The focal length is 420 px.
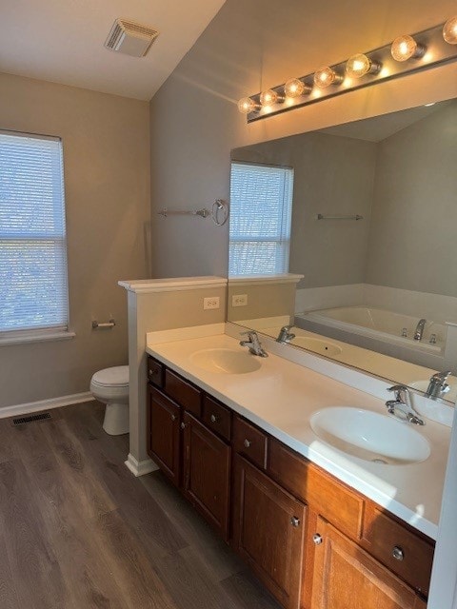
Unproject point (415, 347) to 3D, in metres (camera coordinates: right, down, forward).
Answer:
(0.74, 0.17, 1.68)

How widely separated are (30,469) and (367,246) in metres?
2.38

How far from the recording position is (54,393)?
3.55m

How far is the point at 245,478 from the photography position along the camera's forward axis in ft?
5.69

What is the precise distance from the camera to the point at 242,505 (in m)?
1.77

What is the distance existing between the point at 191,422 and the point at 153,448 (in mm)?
562

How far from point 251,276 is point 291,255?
1.32 ft

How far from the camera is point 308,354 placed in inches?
84.1

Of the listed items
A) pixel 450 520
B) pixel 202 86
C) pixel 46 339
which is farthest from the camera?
pixel 46 339

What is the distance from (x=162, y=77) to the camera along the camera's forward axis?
3.24m

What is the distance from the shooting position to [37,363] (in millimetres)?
3430

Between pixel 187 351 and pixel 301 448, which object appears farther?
pixel 187 351

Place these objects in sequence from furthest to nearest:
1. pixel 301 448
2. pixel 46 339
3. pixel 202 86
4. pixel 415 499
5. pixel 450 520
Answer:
pixel 46 339, pixel 202 86, pixel 301 448, pixel 415 499, pixel 450 520

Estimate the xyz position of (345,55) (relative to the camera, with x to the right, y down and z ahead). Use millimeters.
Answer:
(513, -1096, 1869)

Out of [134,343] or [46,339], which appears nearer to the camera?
[134,343]

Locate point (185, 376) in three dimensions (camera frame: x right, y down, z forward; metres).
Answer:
(-0.21, 0.35, 2.09)

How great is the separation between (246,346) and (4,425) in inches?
80.9

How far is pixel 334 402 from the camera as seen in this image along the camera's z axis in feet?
5.65

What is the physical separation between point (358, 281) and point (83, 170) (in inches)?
97.5

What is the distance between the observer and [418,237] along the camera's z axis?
1654 mm

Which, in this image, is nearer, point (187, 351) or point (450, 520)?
point (450, 520)

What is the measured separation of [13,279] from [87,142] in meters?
1.22

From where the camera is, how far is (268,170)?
7.79 feet
